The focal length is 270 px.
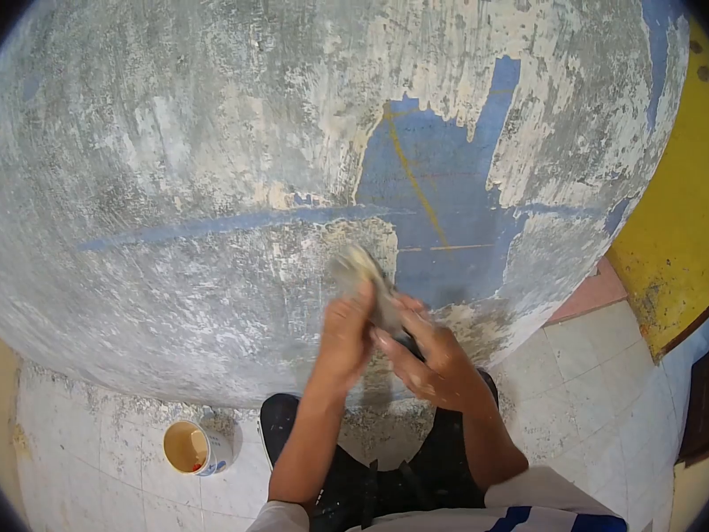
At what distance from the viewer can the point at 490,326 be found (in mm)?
475

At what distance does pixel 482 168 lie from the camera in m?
0.21

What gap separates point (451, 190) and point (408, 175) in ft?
0.15

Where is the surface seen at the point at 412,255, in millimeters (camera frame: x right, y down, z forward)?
(64, -11, 295)

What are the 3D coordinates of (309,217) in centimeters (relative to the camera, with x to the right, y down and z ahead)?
(-4.0, -4.3, 23.8)

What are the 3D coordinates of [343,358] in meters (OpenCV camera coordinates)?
(-0.011, 0.094, 0.267)

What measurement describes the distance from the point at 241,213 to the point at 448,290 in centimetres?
27.8

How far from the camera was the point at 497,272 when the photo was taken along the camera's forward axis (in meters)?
0.34

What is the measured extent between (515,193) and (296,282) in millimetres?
257

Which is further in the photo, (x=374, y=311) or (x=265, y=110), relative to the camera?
(x=374, y=311)

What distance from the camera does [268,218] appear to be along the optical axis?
23.4 centimetres

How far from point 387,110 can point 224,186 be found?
0.14 meters

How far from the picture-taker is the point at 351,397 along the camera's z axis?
0.75 meters

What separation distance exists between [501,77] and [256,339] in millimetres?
464

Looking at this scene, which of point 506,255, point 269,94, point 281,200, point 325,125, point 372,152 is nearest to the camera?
point 269,94

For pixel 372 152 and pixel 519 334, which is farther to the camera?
pixel 519 334

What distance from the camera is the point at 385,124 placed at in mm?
176

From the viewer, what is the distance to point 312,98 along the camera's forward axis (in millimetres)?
155

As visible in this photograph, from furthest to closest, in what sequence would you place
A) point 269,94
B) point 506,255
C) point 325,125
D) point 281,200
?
point 506,255 > point 281,200 > point 325,125 > point 269,94

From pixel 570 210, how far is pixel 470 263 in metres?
0.15

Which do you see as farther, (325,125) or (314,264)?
(314,264)

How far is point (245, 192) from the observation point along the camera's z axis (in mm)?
207

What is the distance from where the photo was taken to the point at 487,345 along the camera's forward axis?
1.833 ft
